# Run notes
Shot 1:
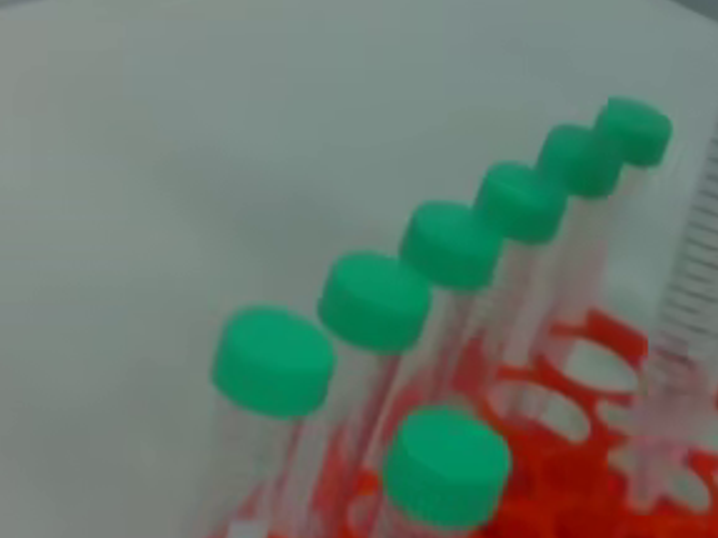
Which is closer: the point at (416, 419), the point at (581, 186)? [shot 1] the point at (416, 419)
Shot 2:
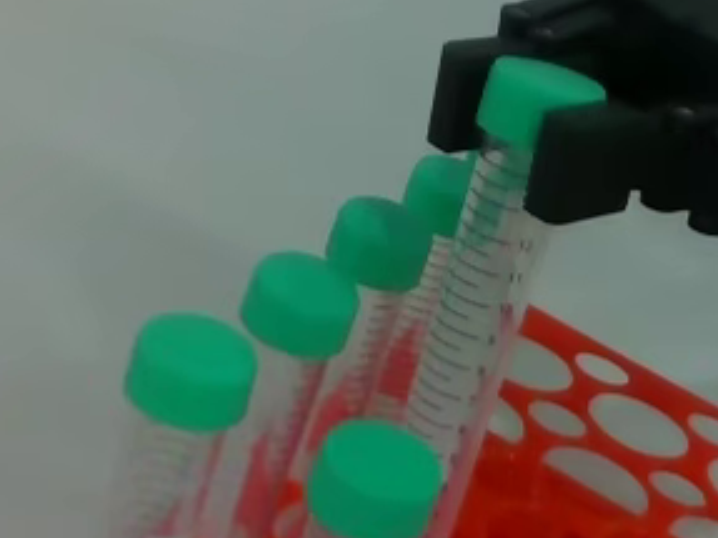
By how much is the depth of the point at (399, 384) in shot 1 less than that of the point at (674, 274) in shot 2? 29.5 centimeters
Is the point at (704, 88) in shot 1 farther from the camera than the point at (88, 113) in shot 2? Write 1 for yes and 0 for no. 1
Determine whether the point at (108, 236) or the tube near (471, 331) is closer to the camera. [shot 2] the tube near (471, 331)
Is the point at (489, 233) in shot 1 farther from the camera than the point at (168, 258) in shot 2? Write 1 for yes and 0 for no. 0
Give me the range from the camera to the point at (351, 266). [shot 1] 29.8 centimeters
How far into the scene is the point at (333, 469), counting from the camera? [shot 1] 31.2 centimeters
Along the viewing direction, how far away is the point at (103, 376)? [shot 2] 44.3 centimeters
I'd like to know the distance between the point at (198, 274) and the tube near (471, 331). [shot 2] 22.6 centimeters
